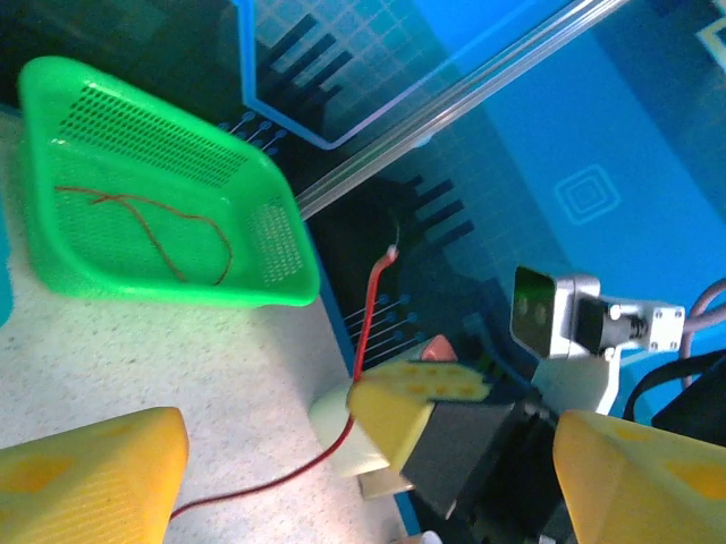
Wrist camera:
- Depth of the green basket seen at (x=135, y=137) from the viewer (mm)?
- 545mm
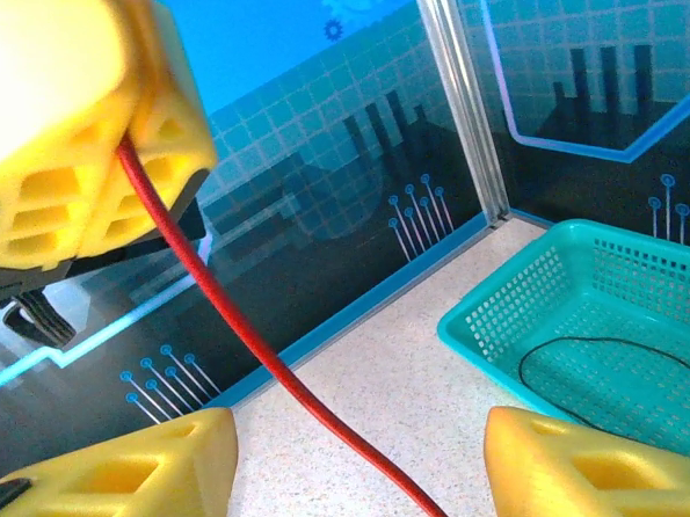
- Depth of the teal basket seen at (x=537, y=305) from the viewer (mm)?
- 608mm
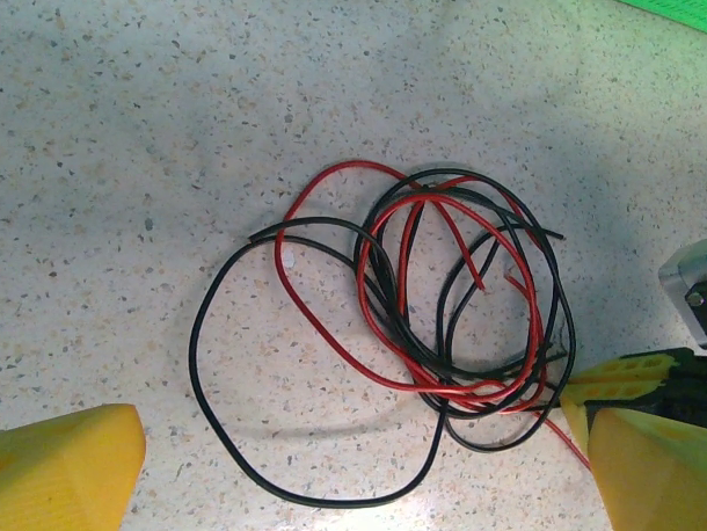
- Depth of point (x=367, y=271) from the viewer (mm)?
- 235mm
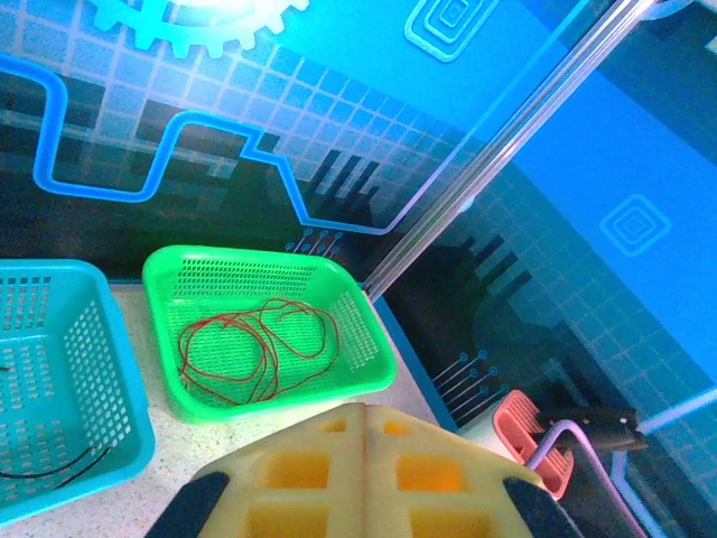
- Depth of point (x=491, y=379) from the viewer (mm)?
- 824mm
